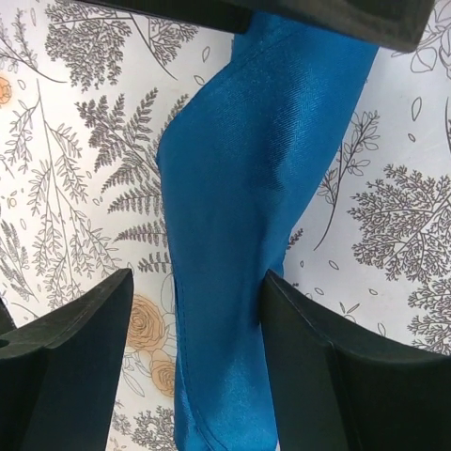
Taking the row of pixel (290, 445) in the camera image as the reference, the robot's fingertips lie above it.
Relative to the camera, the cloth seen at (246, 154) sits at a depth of 5 inches.
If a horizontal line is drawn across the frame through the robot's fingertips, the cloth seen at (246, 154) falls above it.
